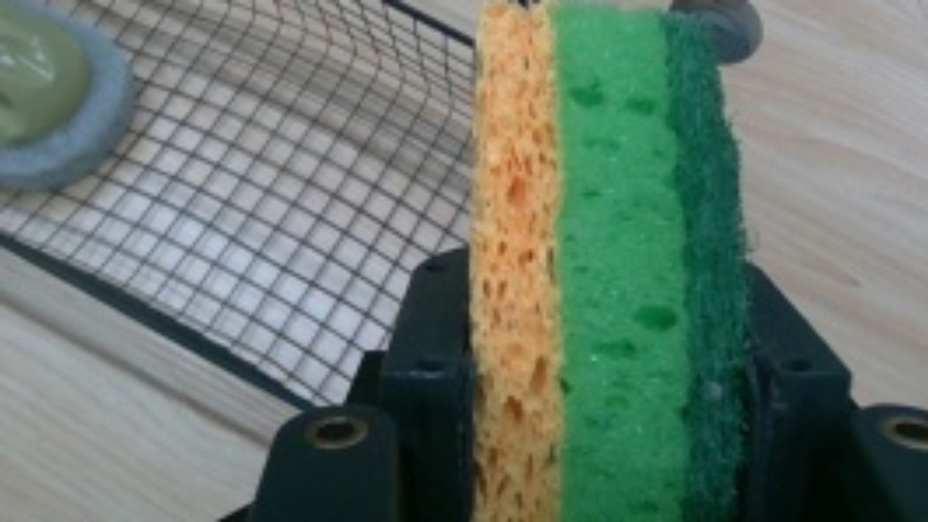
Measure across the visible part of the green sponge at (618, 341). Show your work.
True size ≈ 2.8 cm
Edges: (476, 338), (752, 344)
Size in the image = sqrt((752 - 476)^2 + (344 - 338)^2) = 276 px
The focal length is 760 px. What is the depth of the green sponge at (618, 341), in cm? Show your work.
Distance from the camera = focal length * true size / size in the image = 760 * 2.8 / 276 = 7.7 cm
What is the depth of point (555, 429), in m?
0.073
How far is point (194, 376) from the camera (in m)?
0.303
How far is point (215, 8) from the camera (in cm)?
36.4
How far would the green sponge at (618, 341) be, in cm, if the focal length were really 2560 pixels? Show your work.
Distance from the camera = focal length * true size / size in the image = 2560 * 2.8 / 276 = 26.0 cm
